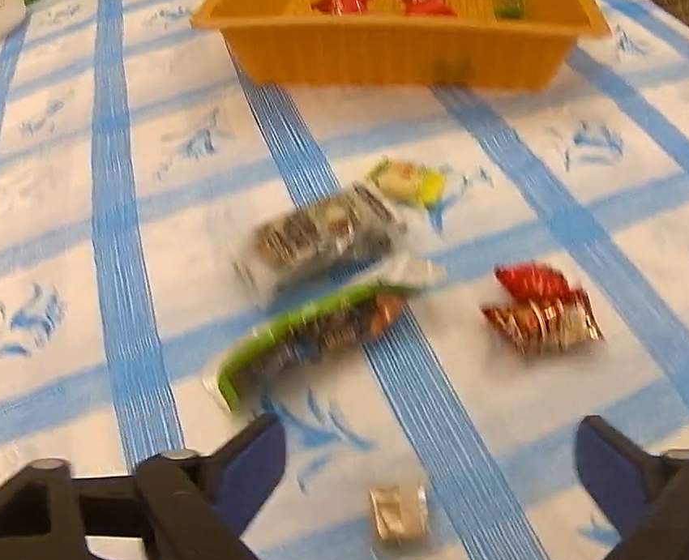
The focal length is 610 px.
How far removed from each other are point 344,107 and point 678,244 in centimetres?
23.0

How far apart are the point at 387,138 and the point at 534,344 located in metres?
0.175

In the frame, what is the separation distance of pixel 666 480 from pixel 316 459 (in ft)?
0.556

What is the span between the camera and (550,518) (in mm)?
212

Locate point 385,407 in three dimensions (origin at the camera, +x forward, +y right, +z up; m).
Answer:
(0.252, 0.017, -0.054)

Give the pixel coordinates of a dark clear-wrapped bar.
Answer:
[323, 239]

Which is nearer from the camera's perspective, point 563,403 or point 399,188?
point 563,403

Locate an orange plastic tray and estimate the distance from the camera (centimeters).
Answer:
[400, 44], 37.0 centimeters

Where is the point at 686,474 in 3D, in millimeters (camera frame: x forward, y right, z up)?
(81, 53, -31)

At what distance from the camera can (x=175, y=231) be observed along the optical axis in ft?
1.089

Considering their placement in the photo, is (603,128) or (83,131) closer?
(603,128)

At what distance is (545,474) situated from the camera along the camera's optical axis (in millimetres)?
225

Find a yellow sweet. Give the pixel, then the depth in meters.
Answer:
(409, 181), 0.326 meters

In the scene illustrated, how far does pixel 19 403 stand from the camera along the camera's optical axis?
0.267 metres

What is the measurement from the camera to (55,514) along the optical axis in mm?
78

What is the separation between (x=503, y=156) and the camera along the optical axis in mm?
351

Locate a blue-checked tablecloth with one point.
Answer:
(651, 154)

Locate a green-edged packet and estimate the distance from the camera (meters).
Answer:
[306, 336], 0.248 meters

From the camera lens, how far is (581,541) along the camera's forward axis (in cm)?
20.4

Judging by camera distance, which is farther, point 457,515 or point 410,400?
point 410,400

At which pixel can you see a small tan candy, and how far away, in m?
(400,515), 0.210 m

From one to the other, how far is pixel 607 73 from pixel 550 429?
30.3 centimetres

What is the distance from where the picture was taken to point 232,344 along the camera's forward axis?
0.279m
